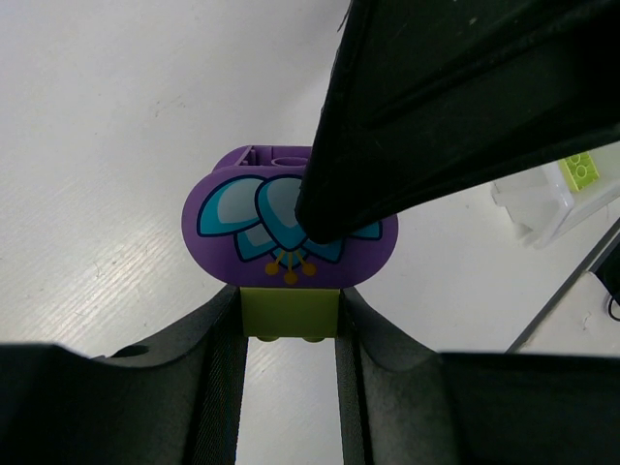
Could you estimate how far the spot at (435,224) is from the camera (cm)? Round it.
About 36 cm

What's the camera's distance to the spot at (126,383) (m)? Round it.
About 0.05 m

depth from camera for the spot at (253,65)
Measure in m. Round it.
About 0.33 m

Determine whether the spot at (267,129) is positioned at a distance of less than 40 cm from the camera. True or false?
True

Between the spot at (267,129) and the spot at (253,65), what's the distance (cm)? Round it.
About 6 cm

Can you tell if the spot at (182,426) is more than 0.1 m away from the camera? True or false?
False

